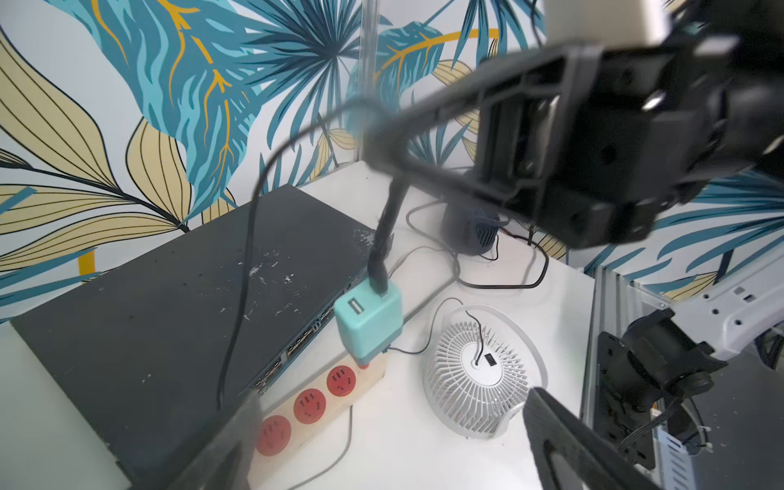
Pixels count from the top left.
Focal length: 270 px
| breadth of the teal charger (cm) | 4.3 |
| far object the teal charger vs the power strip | power strip |
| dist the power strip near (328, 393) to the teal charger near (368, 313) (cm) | 24.0 |
